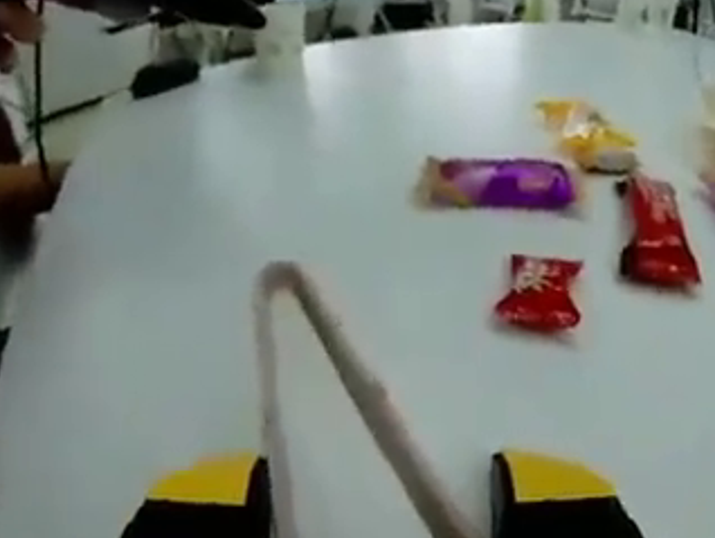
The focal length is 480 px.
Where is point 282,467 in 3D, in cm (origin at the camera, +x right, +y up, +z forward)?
(-2.2, -5.8, 13.0)

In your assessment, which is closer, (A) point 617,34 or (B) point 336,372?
(B) point 336,372

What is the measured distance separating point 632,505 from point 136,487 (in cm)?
14.3

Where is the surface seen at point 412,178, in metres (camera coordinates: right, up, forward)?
(0.031, 0.051, 0.268)

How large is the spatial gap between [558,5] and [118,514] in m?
4.018

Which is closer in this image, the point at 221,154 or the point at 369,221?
the point at 369,221

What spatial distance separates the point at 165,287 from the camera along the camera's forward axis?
20.5 cm

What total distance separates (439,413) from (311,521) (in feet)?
0.167

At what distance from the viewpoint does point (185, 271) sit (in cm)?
21.3

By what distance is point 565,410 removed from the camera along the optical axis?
0.436ft

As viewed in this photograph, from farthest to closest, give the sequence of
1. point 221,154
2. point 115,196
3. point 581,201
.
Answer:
point 221,154, point 115,196, point 581,201

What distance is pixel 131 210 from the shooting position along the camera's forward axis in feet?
0.895

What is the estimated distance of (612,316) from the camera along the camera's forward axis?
16.2 centimetres

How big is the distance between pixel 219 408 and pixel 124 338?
0.198 ft

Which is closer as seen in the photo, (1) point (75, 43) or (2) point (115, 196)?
(2) point (115, 196)

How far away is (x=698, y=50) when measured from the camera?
61.6 centimetres

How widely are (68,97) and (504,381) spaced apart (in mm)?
4819

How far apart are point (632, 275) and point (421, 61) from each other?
423mm

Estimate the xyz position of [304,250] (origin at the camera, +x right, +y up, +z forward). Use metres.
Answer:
(-0.024, 0.008, 0.218)

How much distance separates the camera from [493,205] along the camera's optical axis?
23.5 cm

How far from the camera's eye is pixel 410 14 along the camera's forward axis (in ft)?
6.800

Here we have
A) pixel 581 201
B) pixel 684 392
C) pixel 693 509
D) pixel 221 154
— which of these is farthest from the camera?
pixel 221 154

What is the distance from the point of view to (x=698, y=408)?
0.400 ft
